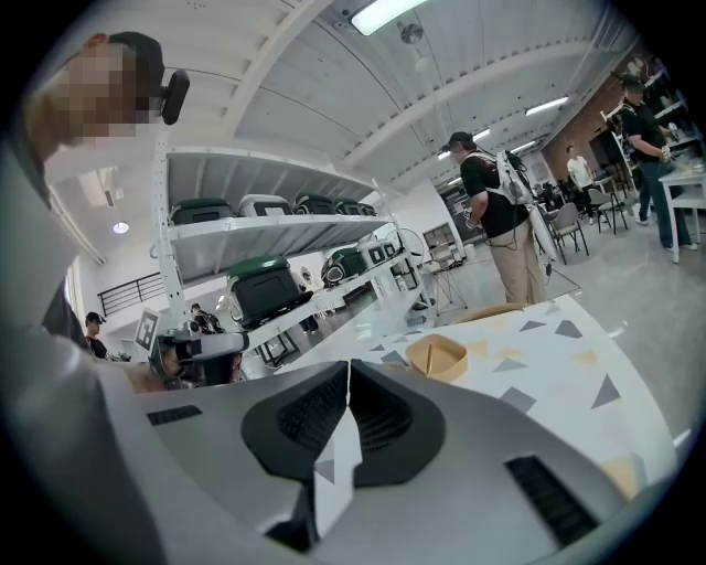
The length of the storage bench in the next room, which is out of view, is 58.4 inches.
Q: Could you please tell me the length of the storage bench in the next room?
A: The storage bench in the next room is 58.4 inches long.
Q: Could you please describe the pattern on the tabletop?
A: The tabletop is white with scattered grey and yellowish-tan geometric shapes, many of them triangles.
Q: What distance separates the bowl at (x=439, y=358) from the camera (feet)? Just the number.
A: 1.3
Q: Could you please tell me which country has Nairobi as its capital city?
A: Kenya
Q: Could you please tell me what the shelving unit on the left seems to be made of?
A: The shelving unit seems to be made of metal that is painted white or light grey.
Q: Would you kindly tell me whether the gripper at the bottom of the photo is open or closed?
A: The gripper appears to be closed, with its two dark jaws brought together.
